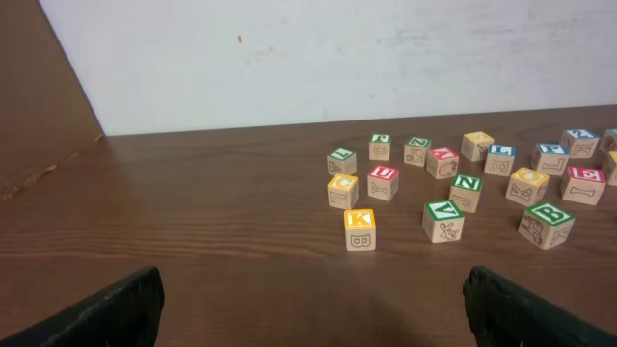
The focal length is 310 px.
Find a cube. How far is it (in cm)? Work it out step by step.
Location: (527, 184)
Endpoints: (521, 203), (532, 169)
Size in the image = √((532 - 521)² + (203 - 169)²) = 36 px
Physical size ≈ 4.1 cm
Distance = focal length · physical size / size in the image = 310 · 4.1 / 36 = 35.3 cm
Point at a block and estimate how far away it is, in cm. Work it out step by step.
Location: (545, 226)
Endpoints: (536, 244), (555, 205)
Size in the image = √((555 - 536)² + (244 - 205)²) = 43 px
Physical size ≈ 4.2 cm
Distance = focal length · physical size / size in the image = 310 · 4.2 / 43 = 30.3 cm
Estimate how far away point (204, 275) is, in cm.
31.5
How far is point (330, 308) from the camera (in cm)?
26.8
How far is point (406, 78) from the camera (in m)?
0.56
